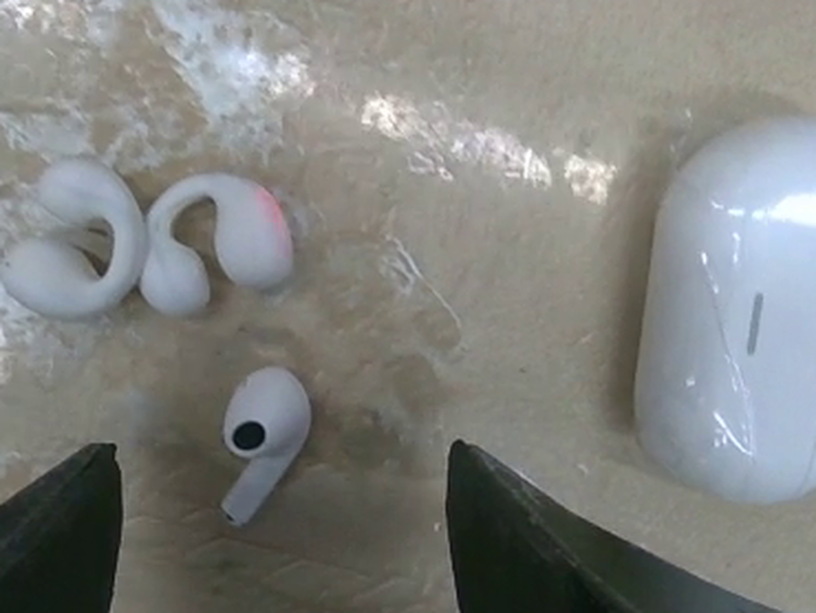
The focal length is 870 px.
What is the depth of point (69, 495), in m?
0.117
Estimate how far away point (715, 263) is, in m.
0.141
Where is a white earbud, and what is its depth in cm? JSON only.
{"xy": [270, 411], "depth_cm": 15.4}
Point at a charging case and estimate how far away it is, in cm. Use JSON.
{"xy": [781, 226], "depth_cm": 13.8}
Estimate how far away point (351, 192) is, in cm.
15.8
